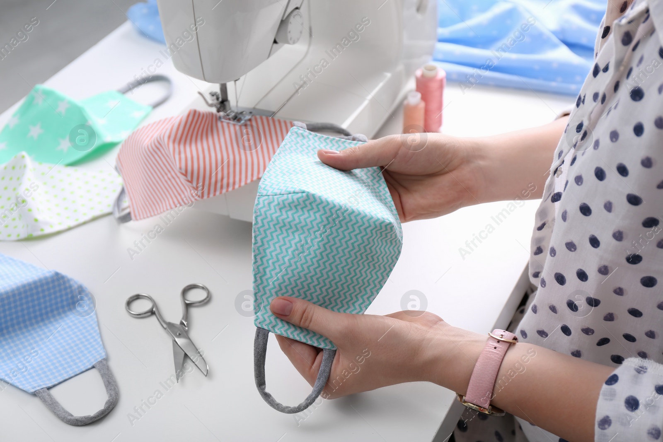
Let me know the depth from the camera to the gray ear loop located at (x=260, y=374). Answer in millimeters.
I'd estimate 643 millimeters.
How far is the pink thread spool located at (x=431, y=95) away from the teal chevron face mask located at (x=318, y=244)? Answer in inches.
Roughly 13 inches.
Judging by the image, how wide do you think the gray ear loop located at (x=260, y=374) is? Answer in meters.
I'd put it at 0.06 meters.
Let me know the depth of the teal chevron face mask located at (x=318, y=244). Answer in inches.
25 inches or so.
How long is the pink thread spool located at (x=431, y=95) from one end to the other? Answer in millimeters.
close to 70 millimeters
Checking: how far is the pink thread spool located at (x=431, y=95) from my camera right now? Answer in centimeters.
Roughly 91 centimeters.
